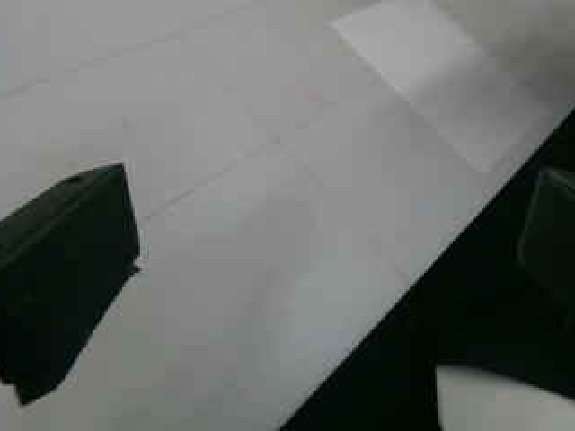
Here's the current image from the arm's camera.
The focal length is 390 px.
[request] Estimate, in the real 3D scene, the distance from the paper sheet @ (442, 81) to the spot at (389, 351). A rough figure will do. Use a full sentence.
[reply] The spot at (389, 351) lies at a distance from the paper sheet @ (442, 81) of about 19 cm.
[request] depth of the paper sheet @ (442, 81)
A rough figure will do. Use a full sentence.
[reply] The distance between the camera and the paper sheet @ (442, 81) comes out to 28 cm.
[request] how far between the spot at (509, 343) and the spot at (227, 140)
A rough figure will do. Use a full sentence.
[reply] The vector from the spot at (509, 343) to the spot at (227, 140) has a length of 20 cm.
[request] What depth would a depth sensor at the camera report for the spot at (141, 110)? A rough figure will do. Use a full sentence.
[reply] The spot at (141, 110) appears at a camera distance of 21 cm.
[request] I'd like the distance from the camera to the spot at (227, 140). A rough figure will do. Use a full sentence.
[reply] The spot at (227, 140) lies at roughly 21 cm from the camera.
[request] At what distance from the camera does the spot at (389, 351) appear? A rough figure will do. Use a full sentence.
[reply] The spot at (389, 351) is at a depth of 19 cm.
